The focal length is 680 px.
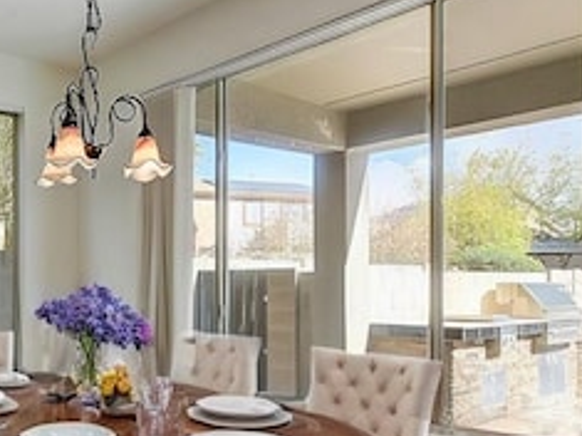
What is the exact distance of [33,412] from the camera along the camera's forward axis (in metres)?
2.03

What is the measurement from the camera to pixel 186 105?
4.28 m

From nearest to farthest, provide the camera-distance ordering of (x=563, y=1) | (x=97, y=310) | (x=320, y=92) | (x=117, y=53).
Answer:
(x=97, y=310) → (x=563, y=1) → (x=320, y=92) → (x=117, y=53)

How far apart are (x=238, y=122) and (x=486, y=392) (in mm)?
2023

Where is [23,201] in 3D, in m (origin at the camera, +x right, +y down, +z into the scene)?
(-1.86, -0.13, 4.48)

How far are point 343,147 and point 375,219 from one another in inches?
16.8

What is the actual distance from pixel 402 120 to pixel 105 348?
185 cm

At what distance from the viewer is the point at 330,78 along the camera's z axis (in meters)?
3.76

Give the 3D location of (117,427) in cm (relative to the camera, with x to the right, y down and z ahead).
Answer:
(-51, 62, 191)

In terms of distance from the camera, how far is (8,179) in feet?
14.8

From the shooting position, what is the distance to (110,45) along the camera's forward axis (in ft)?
15.0

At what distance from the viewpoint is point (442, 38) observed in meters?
3.31

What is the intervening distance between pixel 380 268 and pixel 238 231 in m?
0.99

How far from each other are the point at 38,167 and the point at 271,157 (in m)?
1.72

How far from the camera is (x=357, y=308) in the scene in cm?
355

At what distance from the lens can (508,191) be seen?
10.2ft

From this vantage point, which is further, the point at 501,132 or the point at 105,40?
the point at 105,40

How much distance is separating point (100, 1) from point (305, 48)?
1172 millimetres

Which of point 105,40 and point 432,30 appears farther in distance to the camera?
point 105,40

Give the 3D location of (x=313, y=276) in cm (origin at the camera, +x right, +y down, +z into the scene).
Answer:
(8, 32, 377)

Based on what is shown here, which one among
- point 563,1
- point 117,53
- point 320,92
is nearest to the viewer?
point 563,1

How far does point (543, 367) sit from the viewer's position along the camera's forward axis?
117 inches

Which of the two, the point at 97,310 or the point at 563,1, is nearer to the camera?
the point at 97,310
